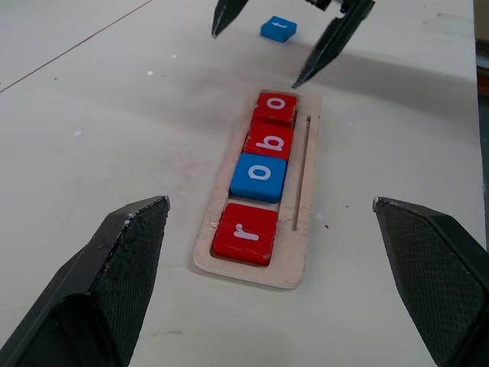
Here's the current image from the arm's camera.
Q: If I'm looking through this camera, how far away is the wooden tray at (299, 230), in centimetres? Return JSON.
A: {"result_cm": 17}
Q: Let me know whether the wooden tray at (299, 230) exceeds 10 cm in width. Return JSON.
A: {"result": false}
